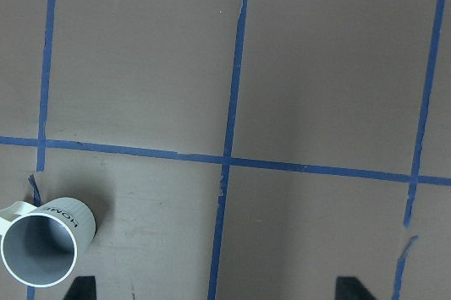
Give your best guess for how wide the cup at (x=43, y=237) is. Reply in plain English.
Just about 115 millimetres.
how far away is the cup at (x=43, y=237) from the camera in this shot
Reply in plain English.
510 millimetres, roughly.
